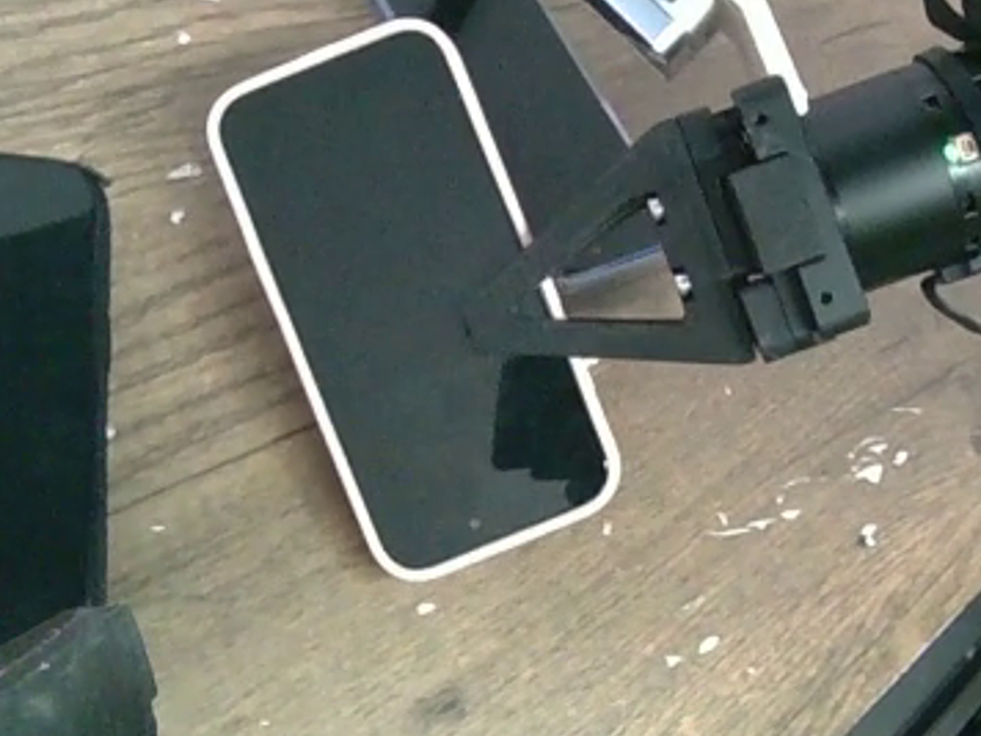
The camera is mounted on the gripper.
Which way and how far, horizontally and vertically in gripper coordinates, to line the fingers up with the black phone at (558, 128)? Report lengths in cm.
3.5 to the left, 5.4 down
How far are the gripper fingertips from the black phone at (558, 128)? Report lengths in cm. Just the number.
34.1
